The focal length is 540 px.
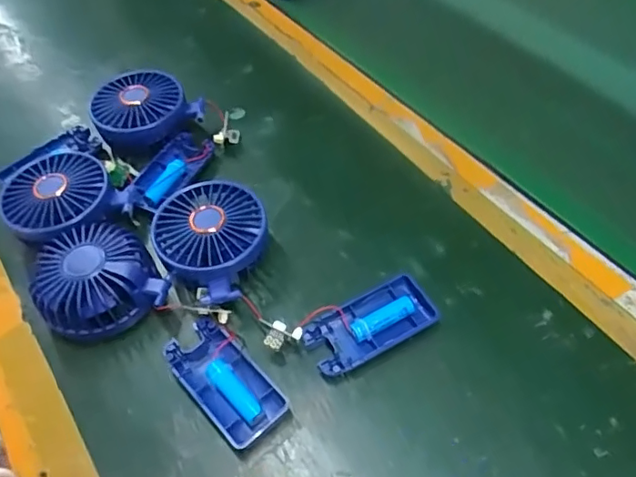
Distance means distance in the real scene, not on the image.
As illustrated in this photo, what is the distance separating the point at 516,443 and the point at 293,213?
250 millimetres

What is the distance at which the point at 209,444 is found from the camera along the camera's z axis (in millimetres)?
348

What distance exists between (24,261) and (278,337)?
0.791 ft

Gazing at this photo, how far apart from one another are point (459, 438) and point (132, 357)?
0.24 metres

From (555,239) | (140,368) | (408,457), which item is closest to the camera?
(408,457)

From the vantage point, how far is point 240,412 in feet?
1.16

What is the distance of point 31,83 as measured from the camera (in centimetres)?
62.1

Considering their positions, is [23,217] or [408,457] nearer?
[408,457]

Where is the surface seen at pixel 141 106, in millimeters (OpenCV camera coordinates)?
(-167, -125, 505)

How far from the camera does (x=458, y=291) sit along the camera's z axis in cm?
41.0

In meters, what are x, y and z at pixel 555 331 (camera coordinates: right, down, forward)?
(0.171, 0.067, 0.385)

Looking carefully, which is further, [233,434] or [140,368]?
[140,368]

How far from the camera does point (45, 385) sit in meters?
0.38

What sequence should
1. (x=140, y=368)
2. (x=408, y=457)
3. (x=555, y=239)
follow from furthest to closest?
(x=555, y=239) → (x=140, y=368) → (x=408, y=457)

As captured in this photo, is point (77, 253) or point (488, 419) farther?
point (77, 253)

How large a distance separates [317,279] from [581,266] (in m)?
0.21

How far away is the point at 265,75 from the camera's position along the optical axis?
57.5 centimetres

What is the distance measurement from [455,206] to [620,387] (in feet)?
0.60

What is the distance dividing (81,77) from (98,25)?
0.23 metres

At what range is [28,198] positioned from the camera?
0.43m

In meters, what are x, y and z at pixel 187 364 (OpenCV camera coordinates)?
(-0.092, 0.089, 0.379)

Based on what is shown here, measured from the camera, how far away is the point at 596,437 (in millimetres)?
343

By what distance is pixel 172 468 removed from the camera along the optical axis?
34.3cm
